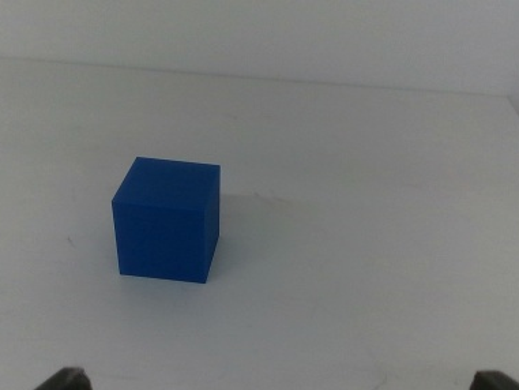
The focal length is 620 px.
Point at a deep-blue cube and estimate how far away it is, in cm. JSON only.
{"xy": [165, 199], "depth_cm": 34.3}
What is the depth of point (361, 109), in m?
0.589
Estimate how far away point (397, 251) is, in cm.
40.8
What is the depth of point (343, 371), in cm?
32.1
